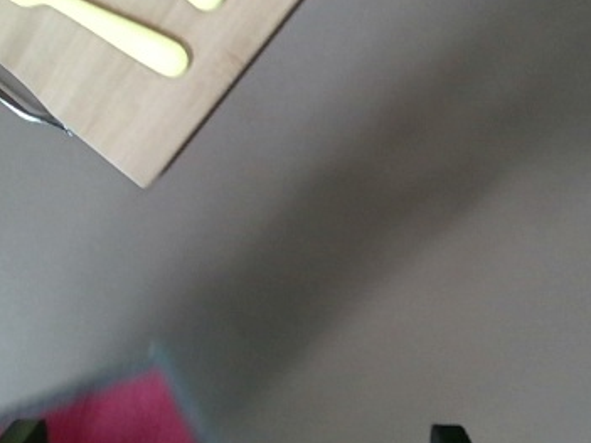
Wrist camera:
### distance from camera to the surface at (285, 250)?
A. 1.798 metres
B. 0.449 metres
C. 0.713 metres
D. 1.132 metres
B.

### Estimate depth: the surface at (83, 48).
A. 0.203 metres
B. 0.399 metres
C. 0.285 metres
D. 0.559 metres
B.

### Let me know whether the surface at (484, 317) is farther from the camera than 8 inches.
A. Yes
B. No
A.

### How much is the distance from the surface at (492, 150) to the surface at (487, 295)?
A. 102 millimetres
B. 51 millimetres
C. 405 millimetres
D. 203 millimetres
A.

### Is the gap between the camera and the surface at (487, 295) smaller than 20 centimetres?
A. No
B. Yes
A.

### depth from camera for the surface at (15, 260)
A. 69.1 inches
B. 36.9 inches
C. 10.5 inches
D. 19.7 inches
D.

